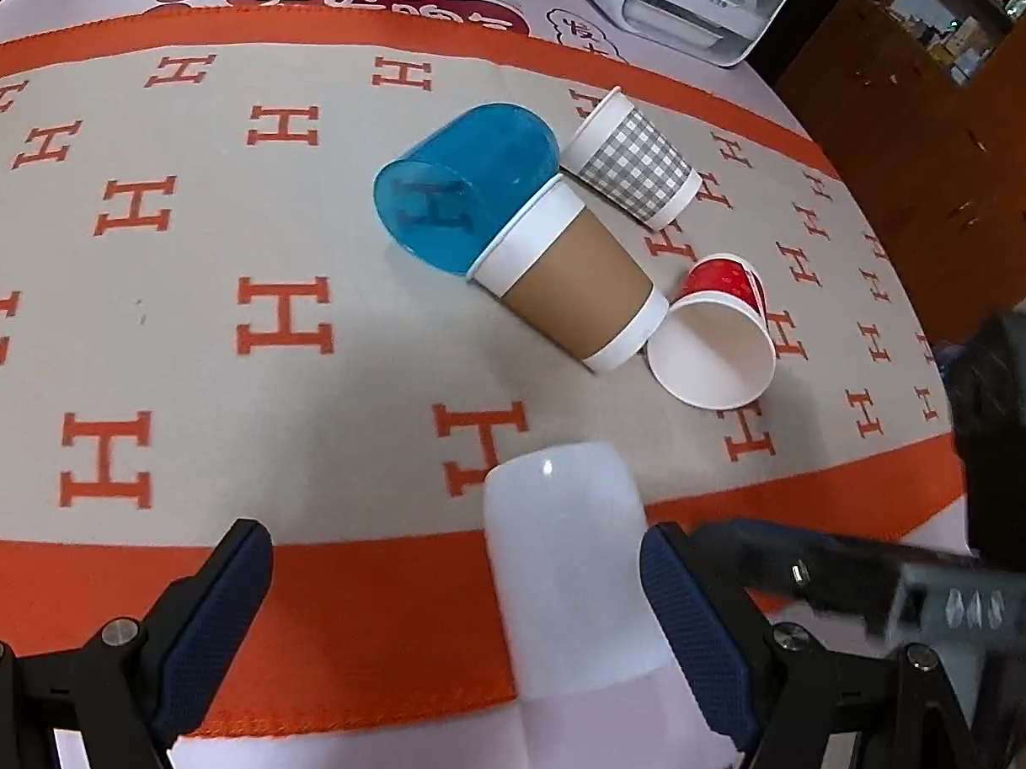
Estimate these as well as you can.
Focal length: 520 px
The span of the brown paper cup at (x=553, y=264) from edge to edge is 5.8 centimeters.
Between the blue plastic cup at (x=483, y=192) and the white plastic cup at (x=567, y=523), the object deeper in the scene is the blue plastic cup.
The brown paper cup at (x=553, y=264) lies at roughly 22.3 centimeters from the camera.
